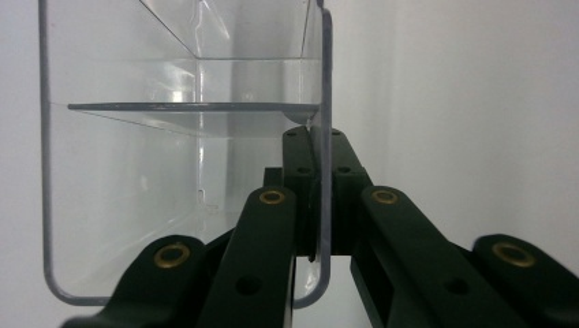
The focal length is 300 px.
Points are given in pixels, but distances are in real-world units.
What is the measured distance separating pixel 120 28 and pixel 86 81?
36 mm

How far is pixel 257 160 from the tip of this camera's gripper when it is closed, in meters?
0.097

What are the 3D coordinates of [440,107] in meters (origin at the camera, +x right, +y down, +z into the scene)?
(0.097, -0.036, 0.187)

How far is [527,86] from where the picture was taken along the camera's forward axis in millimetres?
184

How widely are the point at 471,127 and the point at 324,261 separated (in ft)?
0.529

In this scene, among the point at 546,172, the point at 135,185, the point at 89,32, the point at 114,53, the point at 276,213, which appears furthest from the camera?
the point at 546,172

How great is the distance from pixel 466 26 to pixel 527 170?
0.323ft

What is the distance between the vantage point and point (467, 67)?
187 mm

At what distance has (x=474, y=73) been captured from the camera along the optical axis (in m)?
0.186

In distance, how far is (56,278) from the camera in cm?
9.3

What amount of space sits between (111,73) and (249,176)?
105 mm

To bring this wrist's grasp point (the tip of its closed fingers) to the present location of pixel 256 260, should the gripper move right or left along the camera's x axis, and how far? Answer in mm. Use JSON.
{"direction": "left", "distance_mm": 17}

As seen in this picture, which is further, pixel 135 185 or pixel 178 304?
pixel 135 185

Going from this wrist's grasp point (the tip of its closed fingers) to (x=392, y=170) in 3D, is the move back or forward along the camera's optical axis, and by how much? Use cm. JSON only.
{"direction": "forward", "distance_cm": 7.8}

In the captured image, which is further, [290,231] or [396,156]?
[396,156]

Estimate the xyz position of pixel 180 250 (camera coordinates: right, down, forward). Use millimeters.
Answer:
(-23, 19, 63)

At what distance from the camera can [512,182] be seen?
183 millimetres

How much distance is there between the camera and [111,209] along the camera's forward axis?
0.130 metres

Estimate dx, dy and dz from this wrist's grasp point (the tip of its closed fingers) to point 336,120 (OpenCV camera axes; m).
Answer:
(0.021, -0.035, 0.084)

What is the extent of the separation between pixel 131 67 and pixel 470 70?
7.81 inches

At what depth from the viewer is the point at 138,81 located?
15.5 centimetres

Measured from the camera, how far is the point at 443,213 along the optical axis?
18.7cm

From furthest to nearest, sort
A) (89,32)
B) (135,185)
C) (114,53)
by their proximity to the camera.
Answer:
(135,185), (114,53), (89,32)

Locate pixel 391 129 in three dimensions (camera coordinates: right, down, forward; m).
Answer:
(0.066, -0.022, 0.190)

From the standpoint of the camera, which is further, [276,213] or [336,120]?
[336,120]

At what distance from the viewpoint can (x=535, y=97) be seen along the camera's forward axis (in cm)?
18.4
